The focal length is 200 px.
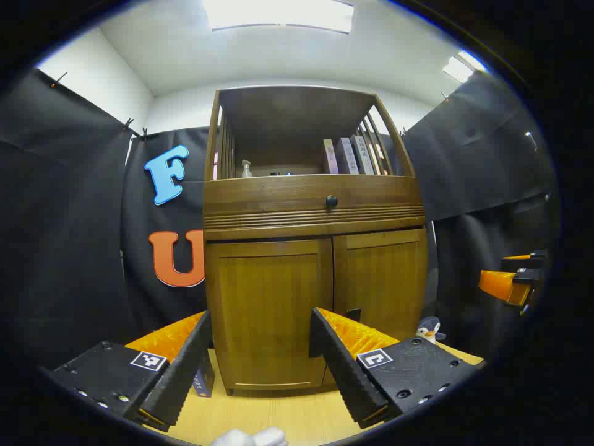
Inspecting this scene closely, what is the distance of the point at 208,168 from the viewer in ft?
1.310

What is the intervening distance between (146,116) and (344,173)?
5.652 feet

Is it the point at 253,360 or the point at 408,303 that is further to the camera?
the point at 408,303

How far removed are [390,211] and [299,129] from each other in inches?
20.12

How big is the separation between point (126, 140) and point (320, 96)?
0.969 m

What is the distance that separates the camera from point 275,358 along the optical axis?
35.1 centimetres

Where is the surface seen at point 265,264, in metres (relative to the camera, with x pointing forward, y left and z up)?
(0.370, 0.059, -0.092)

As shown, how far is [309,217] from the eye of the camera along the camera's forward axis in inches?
15.30

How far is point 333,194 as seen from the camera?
15.88 inches

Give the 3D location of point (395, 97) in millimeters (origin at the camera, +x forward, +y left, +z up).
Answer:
(1466, -1102, 1443)

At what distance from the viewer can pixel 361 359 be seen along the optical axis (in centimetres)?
6.7

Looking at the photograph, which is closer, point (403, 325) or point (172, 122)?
point (403, 325)

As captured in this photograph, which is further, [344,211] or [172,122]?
[172,122]

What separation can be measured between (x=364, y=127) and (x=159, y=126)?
147.8cm

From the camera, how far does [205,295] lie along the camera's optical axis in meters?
0.716

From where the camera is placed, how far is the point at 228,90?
0.450 metres

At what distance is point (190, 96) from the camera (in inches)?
46.78

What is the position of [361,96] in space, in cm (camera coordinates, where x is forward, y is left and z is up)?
(53.0, -24.5, 48.7)

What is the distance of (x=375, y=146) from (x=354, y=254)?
0.471m

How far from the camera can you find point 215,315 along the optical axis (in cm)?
34.3

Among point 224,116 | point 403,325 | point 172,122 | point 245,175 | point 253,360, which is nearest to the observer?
point 253,360

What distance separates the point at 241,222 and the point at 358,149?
0.529 m

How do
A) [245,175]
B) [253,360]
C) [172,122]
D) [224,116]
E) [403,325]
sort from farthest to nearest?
[172,122] > [245,175] > [224,116] > [403,325] > [253,360]
